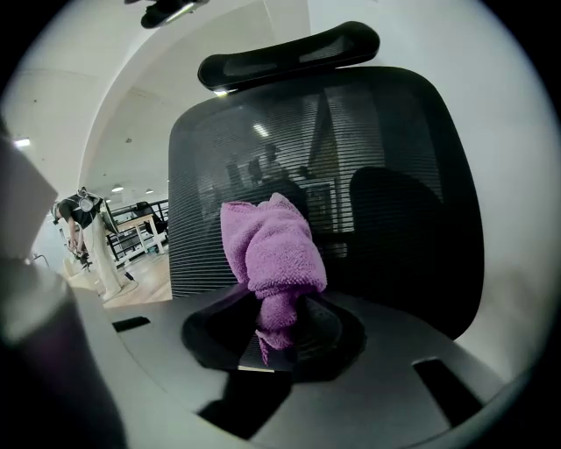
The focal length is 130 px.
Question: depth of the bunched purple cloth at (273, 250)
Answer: 84 millimetres.

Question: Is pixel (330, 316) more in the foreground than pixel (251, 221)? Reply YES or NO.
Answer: YES

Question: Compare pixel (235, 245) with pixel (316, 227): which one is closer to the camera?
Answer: Pixel (235, 245) is closer.

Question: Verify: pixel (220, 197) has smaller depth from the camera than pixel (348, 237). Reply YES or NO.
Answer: NO

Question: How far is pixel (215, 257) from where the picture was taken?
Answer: Depth: 143 millimetres.

